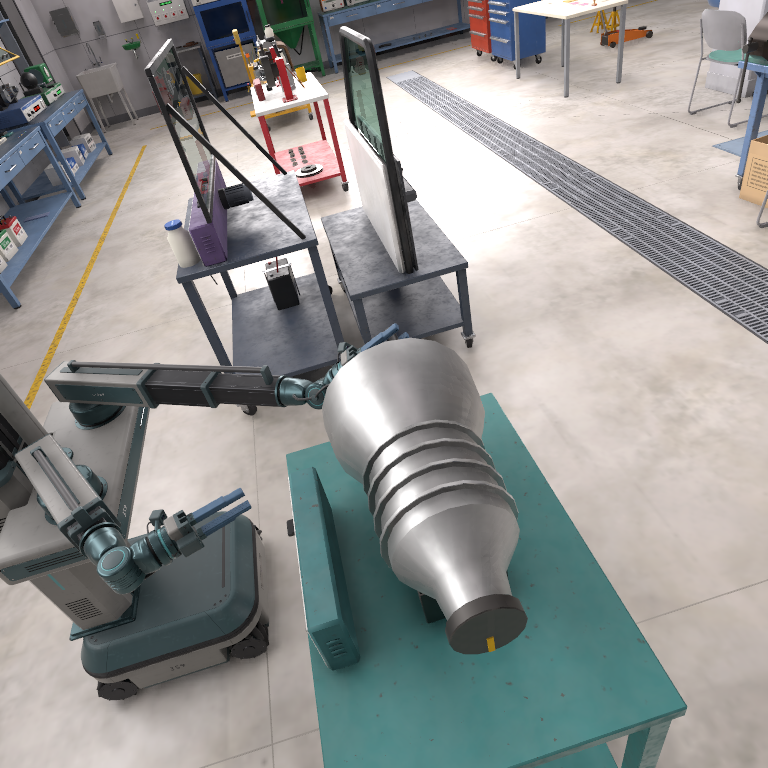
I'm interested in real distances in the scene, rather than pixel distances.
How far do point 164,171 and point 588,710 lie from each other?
719.0cm

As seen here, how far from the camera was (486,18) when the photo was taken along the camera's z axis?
7.464m

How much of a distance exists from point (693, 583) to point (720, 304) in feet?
5.297

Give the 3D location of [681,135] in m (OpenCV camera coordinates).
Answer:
(2.398, -2.003, 4.501)

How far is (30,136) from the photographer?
5424mm

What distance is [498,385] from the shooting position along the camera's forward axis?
8.563ft

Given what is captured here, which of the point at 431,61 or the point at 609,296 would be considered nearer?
the point at 609,296

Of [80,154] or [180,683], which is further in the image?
[80,154]

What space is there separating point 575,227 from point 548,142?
1732 mm

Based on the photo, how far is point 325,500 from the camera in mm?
1181

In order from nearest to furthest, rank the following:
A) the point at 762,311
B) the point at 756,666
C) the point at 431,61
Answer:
the point at 756,666 < the point at 762,311 < the point at 431,61

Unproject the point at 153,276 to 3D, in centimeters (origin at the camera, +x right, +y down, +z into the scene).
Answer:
(-179.3, -83.6, 434.3)

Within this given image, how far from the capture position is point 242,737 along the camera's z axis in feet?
5.378

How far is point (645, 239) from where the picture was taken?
11.103ft

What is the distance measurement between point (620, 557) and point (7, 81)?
863.7 cm

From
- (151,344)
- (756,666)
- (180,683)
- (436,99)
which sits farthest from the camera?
(436,99)

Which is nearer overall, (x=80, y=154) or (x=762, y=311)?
(x=762, y=311)

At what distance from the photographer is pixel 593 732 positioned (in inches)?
33.07

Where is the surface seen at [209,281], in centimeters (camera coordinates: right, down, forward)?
(-127.5, -74.9, 408.1)

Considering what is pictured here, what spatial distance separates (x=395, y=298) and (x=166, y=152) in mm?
5863

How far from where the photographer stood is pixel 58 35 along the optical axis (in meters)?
8.844

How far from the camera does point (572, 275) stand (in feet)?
10.548

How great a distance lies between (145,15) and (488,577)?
35.934ft
